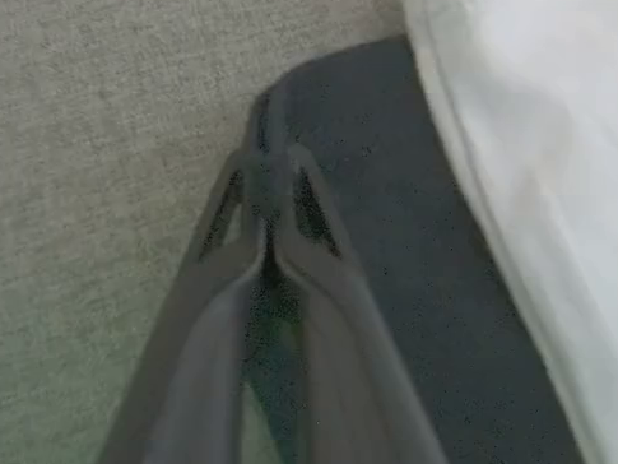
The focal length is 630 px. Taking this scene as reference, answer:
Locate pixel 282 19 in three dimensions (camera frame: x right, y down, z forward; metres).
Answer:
(-0.005, -0.044, 0.125)

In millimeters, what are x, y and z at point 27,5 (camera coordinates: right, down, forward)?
(-60, -48, 123)

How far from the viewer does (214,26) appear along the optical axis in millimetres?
124

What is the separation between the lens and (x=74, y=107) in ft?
0.393

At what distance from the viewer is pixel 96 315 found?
0.374 feet

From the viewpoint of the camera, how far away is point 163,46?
0.123 metres

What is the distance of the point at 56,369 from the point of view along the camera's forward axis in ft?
0.368

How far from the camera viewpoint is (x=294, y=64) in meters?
0.124

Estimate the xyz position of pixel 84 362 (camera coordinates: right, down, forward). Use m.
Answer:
(-0.040, 0.023, 0.113)

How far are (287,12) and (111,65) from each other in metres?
0.038

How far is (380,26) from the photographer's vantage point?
126mm

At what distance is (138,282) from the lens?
0.377ft

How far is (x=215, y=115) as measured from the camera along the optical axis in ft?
0.397
